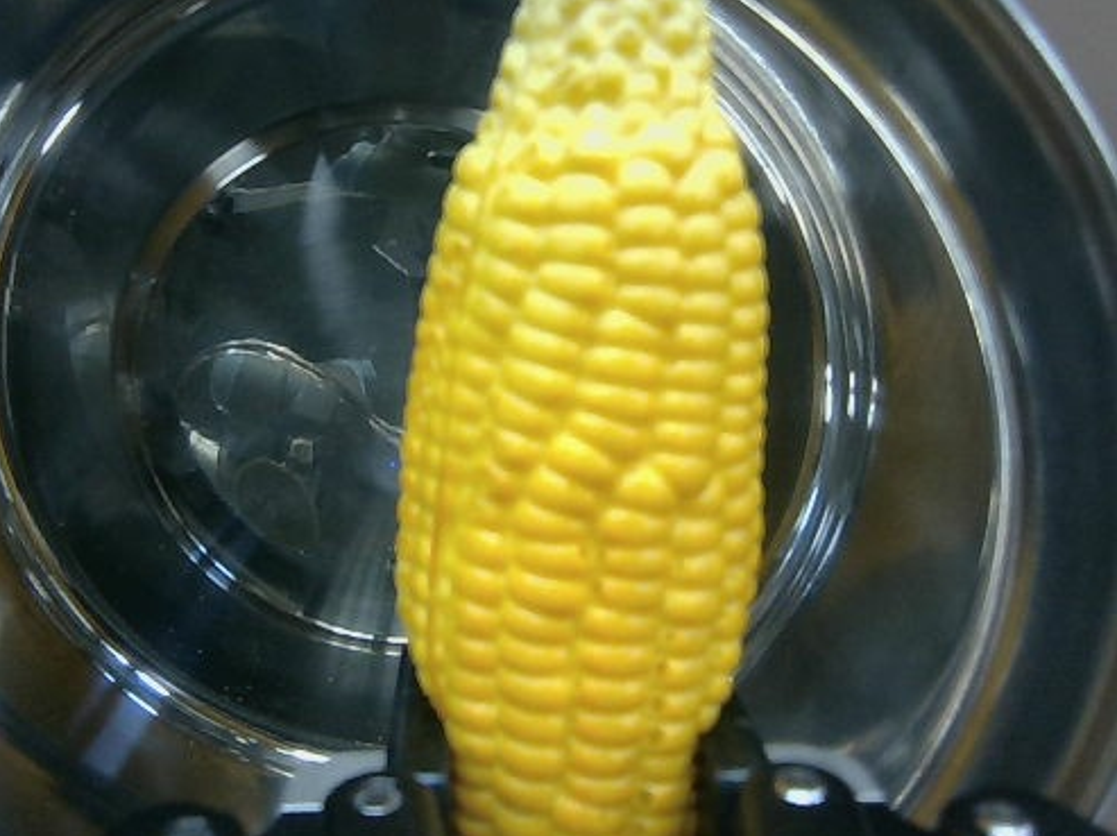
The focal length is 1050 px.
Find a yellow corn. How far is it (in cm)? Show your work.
Location: (585, 442)
Endpoints: (416, 357), (765, 370)
Size in pixels = sqrt((765 - 416)**2 + (370 - 357)**2) = 349 px
Physical size ~ 4.2 cm
Distance = focal length * physical size / size in pixels = 1050 * 4.2 / 349 = 12.6 cm
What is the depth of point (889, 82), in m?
0.146
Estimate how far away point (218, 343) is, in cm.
24.4
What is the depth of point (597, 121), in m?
0.110
